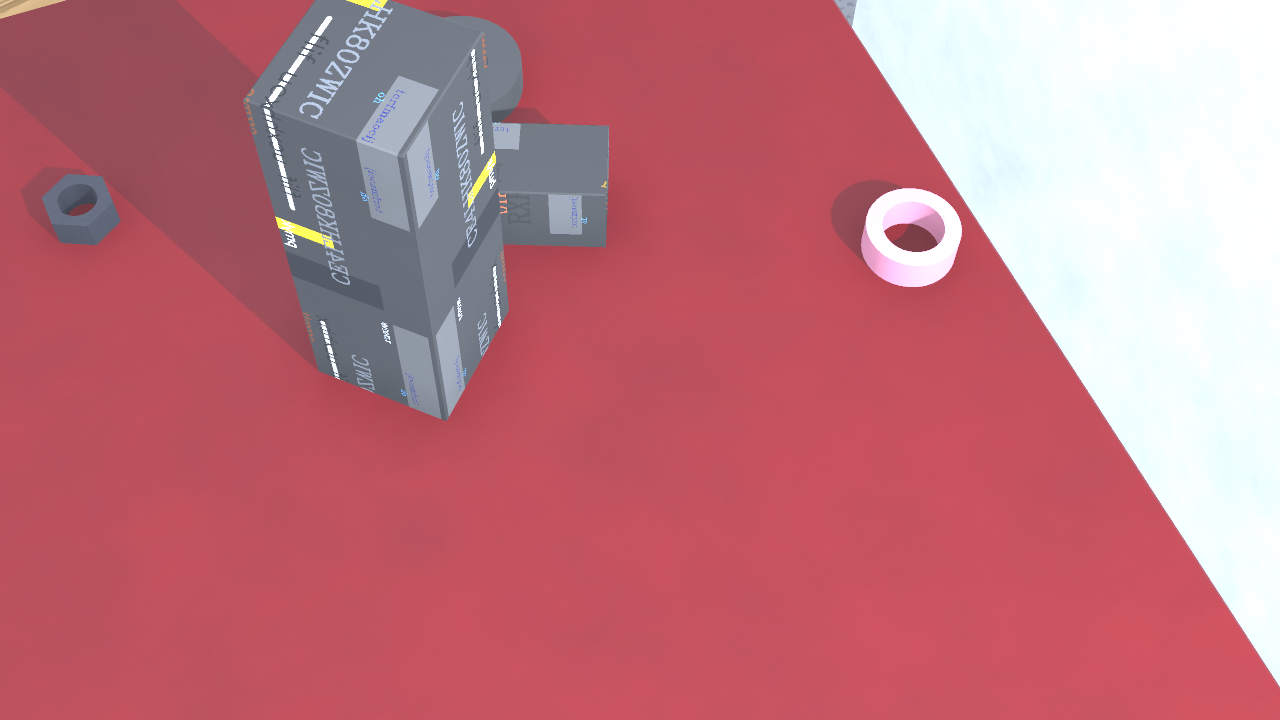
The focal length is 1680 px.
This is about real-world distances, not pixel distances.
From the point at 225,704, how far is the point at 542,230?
0.926 ft

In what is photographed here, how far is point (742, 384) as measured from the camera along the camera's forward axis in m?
0.83

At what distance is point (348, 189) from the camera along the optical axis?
0.68 meters

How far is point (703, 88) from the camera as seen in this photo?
0.93 metres

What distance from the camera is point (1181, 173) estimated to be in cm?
94.2

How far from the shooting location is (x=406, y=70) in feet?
2.18

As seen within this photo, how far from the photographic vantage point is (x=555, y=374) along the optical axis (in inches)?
32.84

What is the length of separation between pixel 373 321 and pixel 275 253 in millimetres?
130

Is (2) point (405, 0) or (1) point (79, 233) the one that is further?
(2) point (405, 0)

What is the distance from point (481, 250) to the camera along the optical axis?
0.78m

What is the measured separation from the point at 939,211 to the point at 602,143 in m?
0.18

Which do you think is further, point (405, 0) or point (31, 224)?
point (405, 0)

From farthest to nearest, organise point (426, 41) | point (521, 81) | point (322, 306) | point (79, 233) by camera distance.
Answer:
1. point (521, 81)
2. point (79, 233)
3. point (322, 306)
4. point (426, 41)

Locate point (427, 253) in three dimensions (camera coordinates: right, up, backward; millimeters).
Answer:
(-89, 45, -707)

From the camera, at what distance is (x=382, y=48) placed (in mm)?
671

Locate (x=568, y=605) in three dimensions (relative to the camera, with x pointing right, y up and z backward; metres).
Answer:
(-0.033, -0.112, -0.770)

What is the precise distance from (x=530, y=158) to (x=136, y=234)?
0.693 feet
